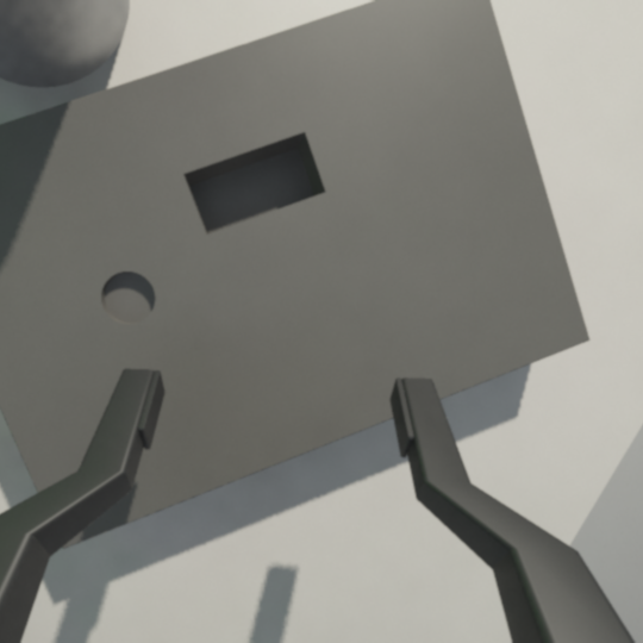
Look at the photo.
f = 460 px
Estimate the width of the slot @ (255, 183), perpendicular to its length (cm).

2.1

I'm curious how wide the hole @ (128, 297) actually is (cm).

1.7

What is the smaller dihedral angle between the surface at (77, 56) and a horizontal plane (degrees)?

84

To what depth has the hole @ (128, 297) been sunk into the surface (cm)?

0.4

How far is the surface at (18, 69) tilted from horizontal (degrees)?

84

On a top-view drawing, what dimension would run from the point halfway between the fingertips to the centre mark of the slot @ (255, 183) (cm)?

6.0

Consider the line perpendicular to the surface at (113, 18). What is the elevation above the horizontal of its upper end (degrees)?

6

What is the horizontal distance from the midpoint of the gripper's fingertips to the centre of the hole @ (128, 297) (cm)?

5.1

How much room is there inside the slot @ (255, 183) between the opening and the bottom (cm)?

1.8

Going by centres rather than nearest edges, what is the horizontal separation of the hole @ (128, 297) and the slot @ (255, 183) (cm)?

5.6

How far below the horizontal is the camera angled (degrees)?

79

